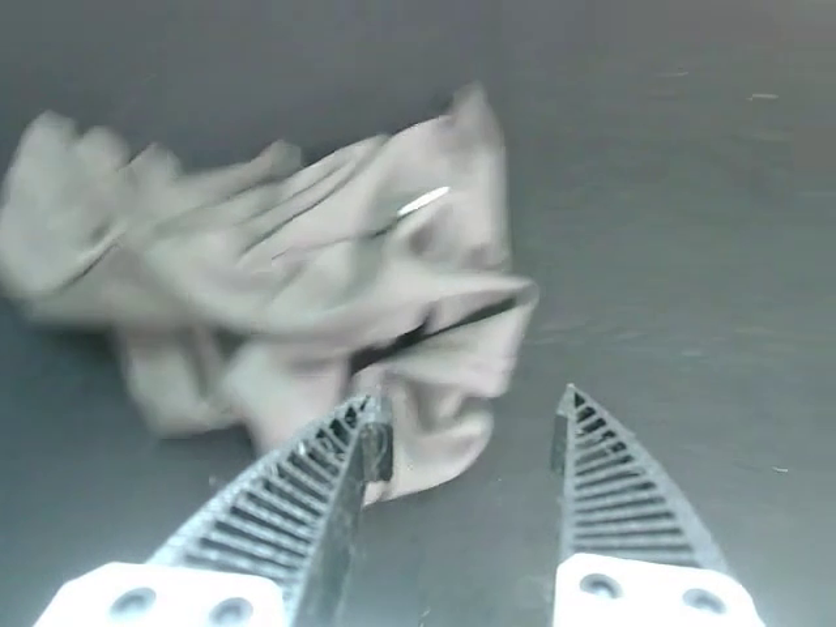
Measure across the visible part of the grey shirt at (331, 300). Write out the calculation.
Actual span: about 23.4 cm
Edge pixels: (38, 319), (533, 287)
Apparent span = sqrt((533 - 38)^2 + (319 - 287)^2) = 496 px
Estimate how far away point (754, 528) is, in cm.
27.6
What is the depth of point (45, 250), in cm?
26.5
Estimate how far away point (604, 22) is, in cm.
35.0
